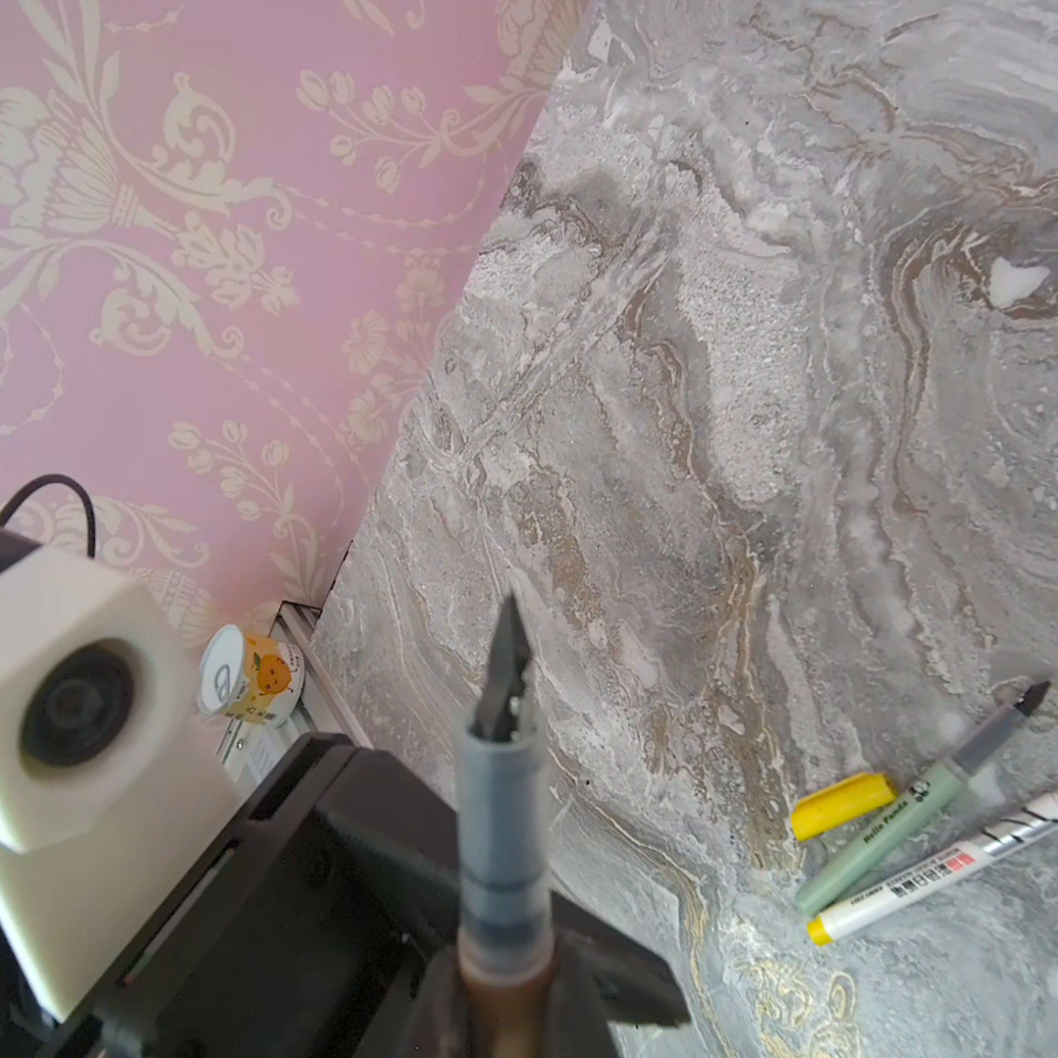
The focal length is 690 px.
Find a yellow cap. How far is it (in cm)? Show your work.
Location: (846, 805)
Edges: (789, 827), (890, 781)
Size in pixels = sqrt((890 - 789)^2 + (827 - 781)^2) = 111 px
Actual size ≈ 4.3 cm
Depth = focal length * actual size / size in pixels = 690 * 4.3 / 111 = 26.7 cm
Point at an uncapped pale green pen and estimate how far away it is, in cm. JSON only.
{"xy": [926, 805], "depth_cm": 25.6}
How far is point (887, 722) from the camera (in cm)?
28.0
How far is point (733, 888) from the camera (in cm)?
31.1
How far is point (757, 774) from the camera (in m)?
0.314
